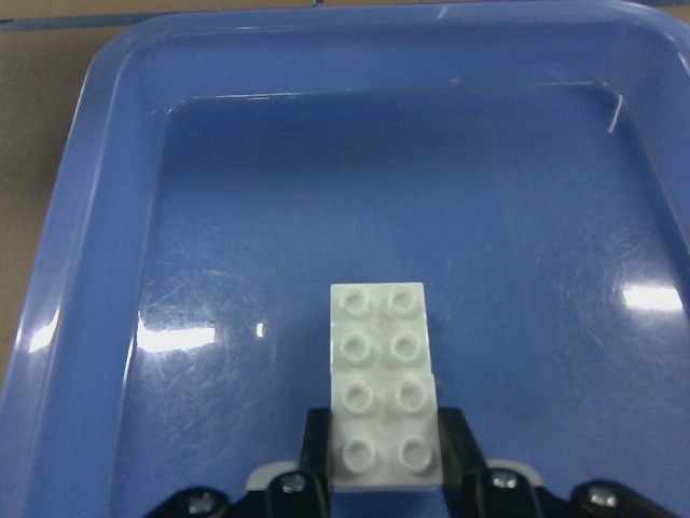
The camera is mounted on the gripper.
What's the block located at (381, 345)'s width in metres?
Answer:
0.03 m, roughly.
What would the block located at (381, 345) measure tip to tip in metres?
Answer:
0.06 m, roughly.
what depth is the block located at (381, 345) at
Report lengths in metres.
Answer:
Approximately 0.16 m.
